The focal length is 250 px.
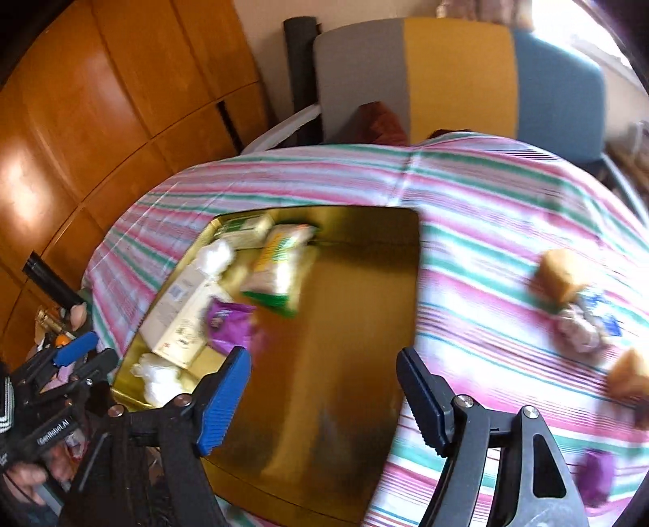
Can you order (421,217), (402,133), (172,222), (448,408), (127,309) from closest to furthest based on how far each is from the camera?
(448,408)
(421,217)
(127,309)
(172,222)
(402,133)

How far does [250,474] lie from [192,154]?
3.906 ft

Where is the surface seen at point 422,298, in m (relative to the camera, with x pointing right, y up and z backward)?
(0.095, -0.013, -0.224)

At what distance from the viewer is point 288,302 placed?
0.260 metres

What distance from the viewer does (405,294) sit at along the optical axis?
0.231 metres

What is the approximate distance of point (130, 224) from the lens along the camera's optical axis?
585 mm

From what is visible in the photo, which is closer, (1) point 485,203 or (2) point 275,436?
(2) point 275,436

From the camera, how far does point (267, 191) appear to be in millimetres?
420

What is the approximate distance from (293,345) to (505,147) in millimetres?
452

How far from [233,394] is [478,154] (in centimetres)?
43.8

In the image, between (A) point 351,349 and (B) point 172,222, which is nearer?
(A) point 351,349

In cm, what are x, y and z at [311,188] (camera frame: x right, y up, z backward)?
(-1.8, 15.5, -38.7)

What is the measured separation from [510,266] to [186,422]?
306mm

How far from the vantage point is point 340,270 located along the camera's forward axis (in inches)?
10.57

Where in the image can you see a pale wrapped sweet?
(578, 330)

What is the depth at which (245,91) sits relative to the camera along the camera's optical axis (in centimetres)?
99.6

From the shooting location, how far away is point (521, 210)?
0.260 metres

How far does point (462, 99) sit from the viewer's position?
545 millimetres
